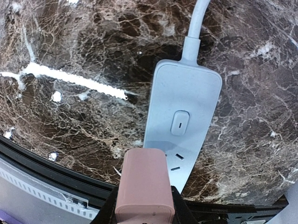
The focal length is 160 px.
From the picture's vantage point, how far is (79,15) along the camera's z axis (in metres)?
0.100

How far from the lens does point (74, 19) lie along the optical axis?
10.1 centimetres

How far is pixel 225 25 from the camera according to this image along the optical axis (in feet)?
0.319

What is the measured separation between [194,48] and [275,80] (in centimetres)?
9.3

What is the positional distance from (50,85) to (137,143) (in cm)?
9.8

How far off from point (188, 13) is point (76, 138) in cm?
15.1

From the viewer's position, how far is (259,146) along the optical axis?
0.145 metres

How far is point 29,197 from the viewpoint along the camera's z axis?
9.02 inches

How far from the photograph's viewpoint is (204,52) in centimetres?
10.9

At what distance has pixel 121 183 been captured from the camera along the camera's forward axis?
0.244 feet

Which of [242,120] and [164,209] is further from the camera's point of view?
[242,120]

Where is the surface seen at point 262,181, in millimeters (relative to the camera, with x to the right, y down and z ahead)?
(171, 99, 172)

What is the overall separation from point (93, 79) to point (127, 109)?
38mm

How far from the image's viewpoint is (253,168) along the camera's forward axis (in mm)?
160

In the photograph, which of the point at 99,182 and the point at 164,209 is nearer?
the point at 164,209

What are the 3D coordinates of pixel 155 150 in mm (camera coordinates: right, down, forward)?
(7, 23, 95)
